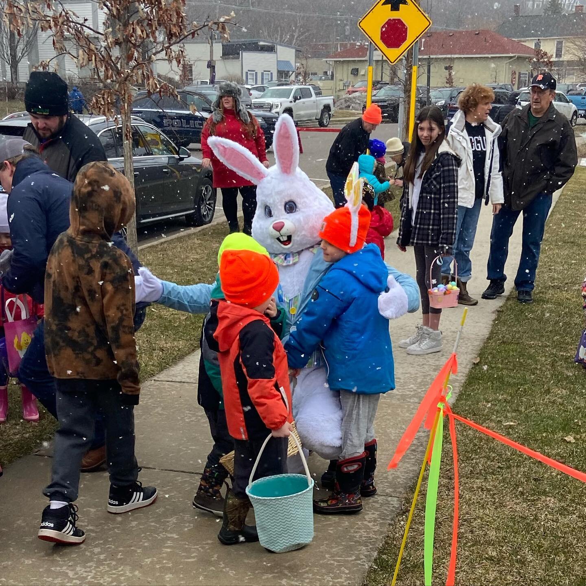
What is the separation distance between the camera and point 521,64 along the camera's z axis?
7356cm

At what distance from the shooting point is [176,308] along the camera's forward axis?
12.3 ft

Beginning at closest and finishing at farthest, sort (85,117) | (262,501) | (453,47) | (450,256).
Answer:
(262,501) → (450,256) → (85,117) → (453,47)

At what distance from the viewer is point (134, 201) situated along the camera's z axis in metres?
3.54

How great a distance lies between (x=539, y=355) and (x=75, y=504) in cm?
372

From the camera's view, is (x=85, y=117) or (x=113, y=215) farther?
(x=85, y=117)

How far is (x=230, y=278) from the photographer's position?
3.20 metres

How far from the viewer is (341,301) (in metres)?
3.48

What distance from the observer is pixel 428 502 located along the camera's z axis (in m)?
2.73

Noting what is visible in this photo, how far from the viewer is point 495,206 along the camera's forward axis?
720 centimetres

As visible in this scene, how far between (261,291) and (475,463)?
5.66 feet

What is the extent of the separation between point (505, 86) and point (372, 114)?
3904cm

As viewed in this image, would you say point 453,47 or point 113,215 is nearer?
point 113,215

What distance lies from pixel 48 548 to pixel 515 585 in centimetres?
197

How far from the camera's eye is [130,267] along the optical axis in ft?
11.1

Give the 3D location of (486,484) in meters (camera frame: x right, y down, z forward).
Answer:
(0.98, 0.97, 3.97)

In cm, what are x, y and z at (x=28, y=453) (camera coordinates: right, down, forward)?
(-147, 89, 436)

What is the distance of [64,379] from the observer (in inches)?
134

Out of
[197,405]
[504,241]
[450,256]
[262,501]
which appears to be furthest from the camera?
[504,241]

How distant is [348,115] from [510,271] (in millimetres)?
37219

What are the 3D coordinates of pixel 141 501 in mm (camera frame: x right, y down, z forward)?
(-722, 992, 3738)

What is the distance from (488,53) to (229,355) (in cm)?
7252

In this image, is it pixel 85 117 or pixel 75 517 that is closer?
pixel 75 517
